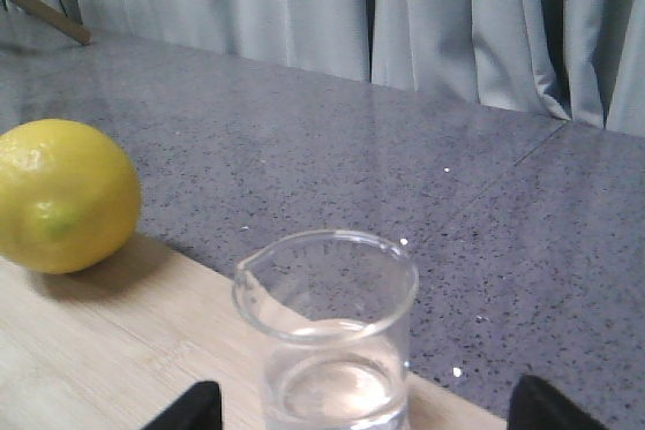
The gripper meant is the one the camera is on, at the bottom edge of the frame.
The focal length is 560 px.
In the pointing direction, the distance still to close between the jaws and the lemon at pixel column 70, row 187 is 117 mm.
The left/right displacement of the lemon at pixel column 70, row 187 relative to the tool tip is 114 mm to the left.
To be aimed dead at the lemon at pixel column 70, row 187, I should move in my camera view up.
